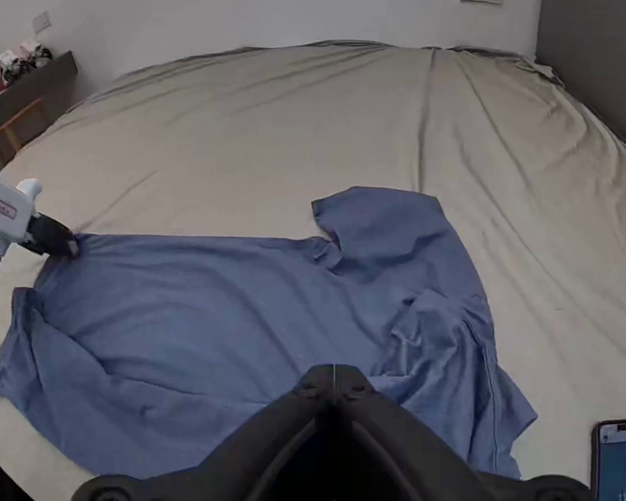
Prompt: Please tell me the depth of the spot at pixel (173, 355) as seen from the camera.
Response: 31.9 centimeters.

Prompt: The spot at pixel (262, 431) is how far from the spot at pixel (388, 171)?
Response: 47.4 centimeters.

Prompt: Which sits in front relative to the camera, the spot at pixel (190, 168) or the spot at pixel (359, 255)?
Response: The spot at pixel (359, 255).

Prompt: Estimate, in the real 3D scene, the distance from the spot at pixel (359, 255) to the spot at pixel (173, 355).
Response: 23.9 centimeters.

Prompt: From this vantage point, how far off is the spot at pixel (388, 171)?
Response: 49.5 centimeters.

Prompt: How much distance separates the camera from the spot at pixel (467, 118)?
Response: 60.7 centimeters.

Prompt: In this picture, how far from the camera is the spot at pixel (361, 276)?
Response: 36.2 centimeters.

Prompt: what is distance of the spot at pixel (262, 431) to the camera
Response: 7.5 centimeters.

